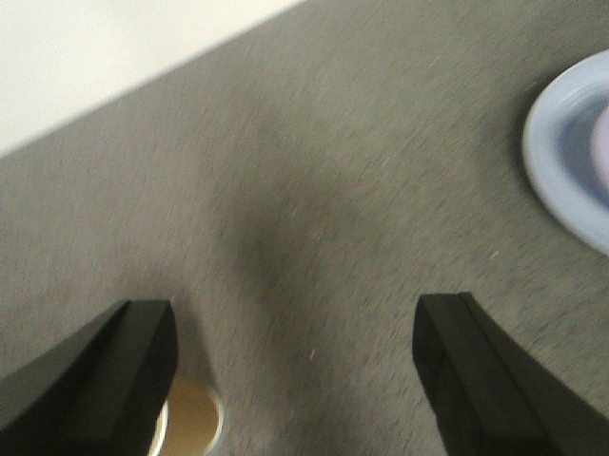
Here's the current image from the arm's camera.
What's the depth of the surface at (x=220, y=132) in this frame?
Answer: Approximately 56.6 centimeters.
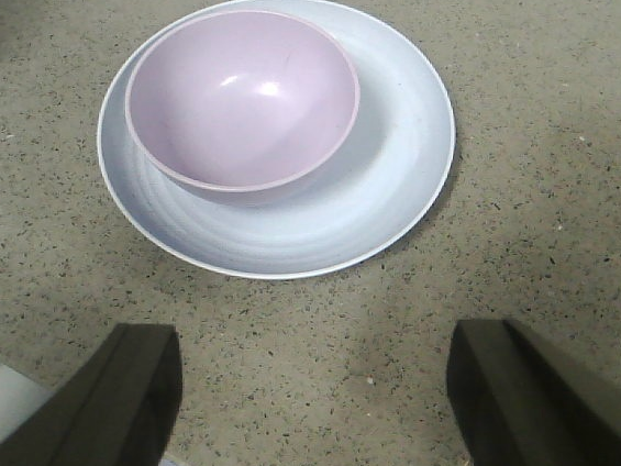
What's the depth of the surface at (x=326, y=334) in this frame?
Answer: Approximately 31.0 centimeters.
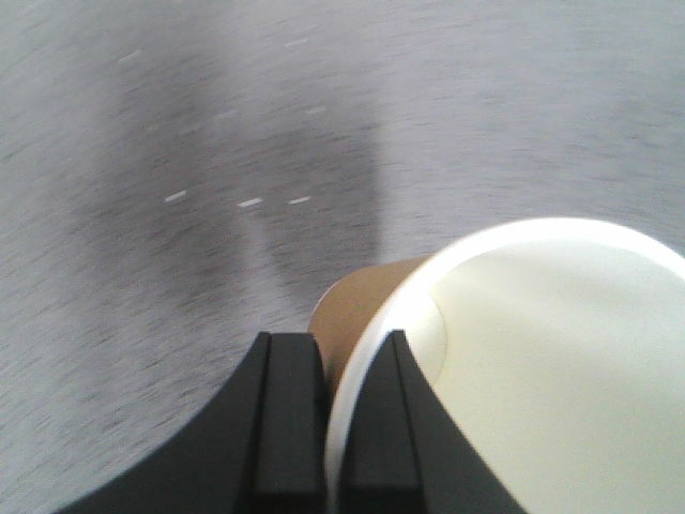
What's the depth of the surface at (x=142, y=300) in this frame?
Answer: Approximately 28.1 centimeters.
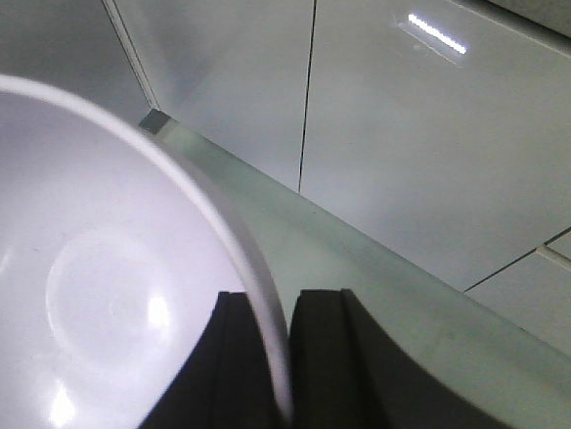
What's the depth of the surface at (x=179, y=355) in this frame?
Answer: Approximately 15.7 centimeters.
